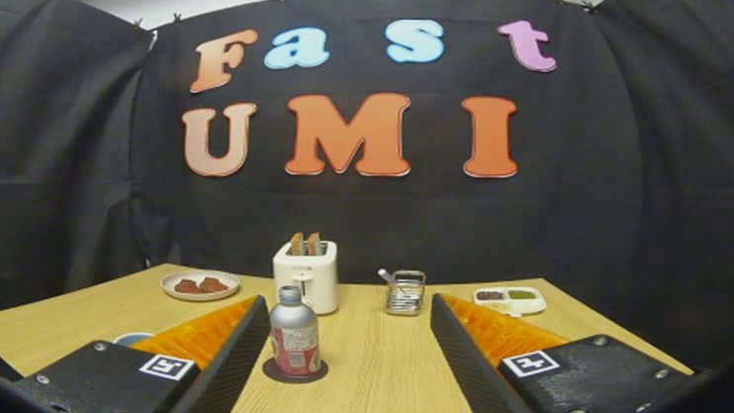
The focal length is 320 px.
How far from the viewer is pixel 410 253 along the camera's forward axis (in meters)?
0.96

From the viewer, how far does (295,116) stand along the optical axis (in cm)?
95.3

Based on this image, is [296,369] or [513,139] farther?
[513,139]

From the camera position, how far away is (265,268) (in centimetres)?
101.2

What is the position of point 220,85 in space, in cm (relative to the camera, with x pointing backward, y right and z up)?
(-96.5, -50.2, 47.7)

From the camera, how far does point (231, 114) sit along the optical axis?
0.97 m

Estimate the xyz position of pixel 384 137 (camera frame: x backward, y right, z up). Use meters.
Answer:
(-0.937, 0.055, 0.234)

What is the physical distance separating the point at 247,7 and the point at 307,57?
391 mm

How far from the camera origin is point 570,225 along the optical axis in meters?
0.91

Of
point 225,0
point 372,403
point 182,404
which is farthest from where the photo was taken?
point 225,0

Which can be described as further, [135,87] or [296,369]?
[135,87]

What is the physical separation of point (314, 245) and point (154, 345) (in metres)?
0.66

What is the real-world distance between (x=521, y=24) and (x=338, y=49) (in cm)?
66.0

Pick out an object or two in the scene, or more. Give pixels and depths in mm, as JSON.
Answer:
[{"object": "dark coaster", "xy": [295, 374], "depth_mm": 426}, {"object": "silver bottle", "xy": [294, 334], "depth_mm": 401}]

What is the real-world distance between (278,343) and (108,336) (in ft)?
1.17

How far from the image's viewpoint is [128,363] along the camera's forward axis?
0.07 meters

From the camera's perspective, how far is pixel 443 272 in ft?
3.16

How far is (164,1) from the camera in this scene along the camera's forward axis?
1.09 m
